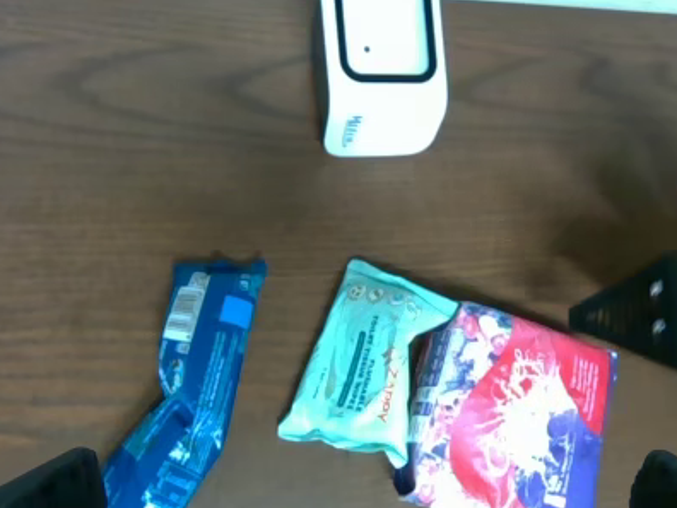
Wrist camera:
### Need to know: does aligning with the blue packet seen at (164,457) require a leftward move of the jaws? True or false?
True

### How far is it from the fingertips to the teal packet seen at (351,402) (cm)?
The straight-line distance between the gripper tips and the teal packet seen at (351,402) is 24.9 cm.

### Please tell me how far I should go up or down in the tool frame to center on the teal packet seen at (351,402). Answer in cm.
For the arm to point straight at the teal packet seen at (351,402), its up/down shift in the gripper's own frame is 14.3 cm down.

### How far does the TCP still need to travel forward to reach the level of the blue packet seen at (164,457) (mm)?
Depth-wise, along the approach, the blue packet seen at (164,457) lies in front of the fingers by 163 mm.

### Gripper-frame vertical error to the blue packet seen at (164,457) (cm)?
The up/down offset of the blue packet seen at (164,457) from the tool axis, in the gripper frame, is 15.0 cm down.

